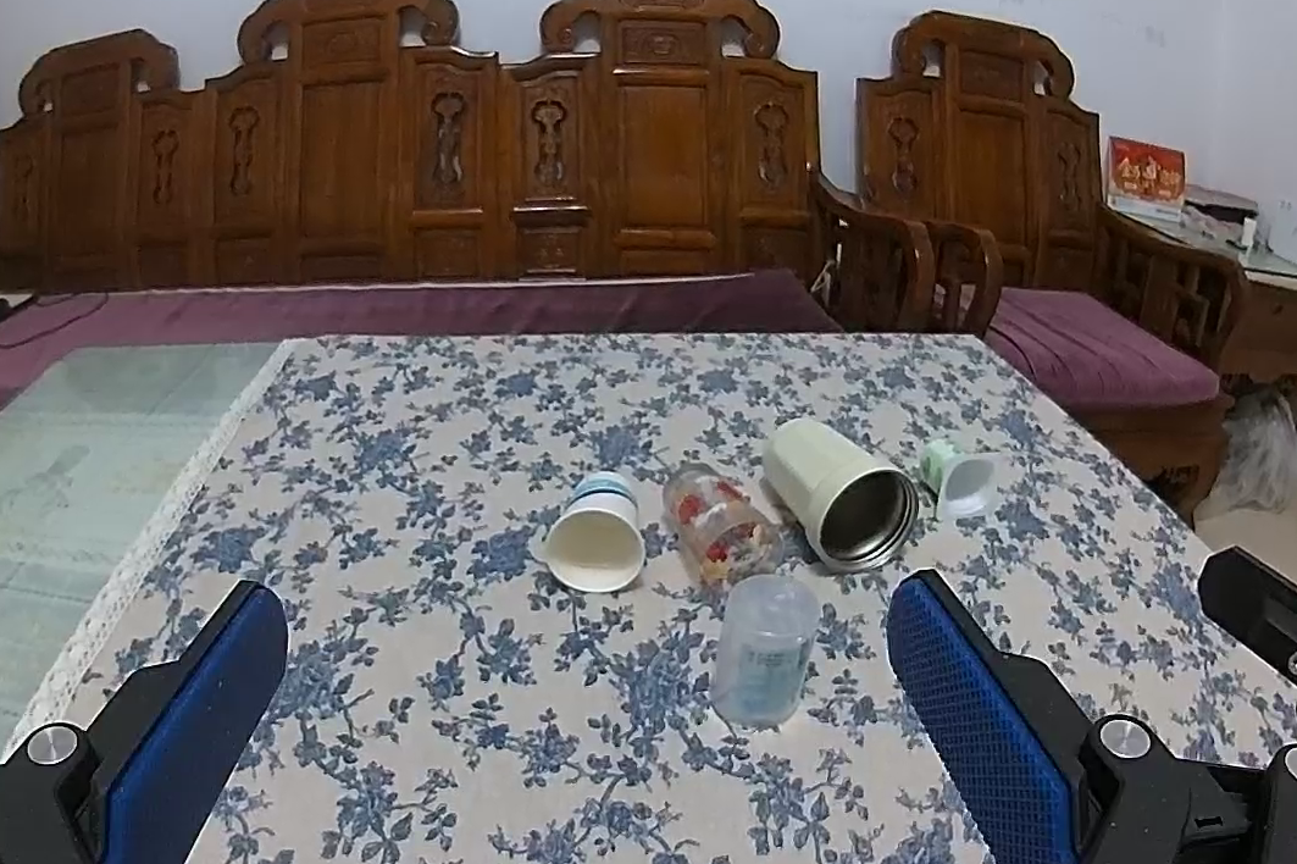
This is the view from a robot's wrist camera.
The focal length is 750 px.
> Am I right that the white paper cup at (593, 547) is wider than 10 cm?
No.
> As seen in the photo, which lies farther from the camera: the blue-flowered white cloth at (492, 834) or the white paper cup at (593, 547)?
The white paper cup.
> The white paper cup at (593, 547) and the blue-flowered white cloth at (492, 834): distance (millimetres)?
227 mm.
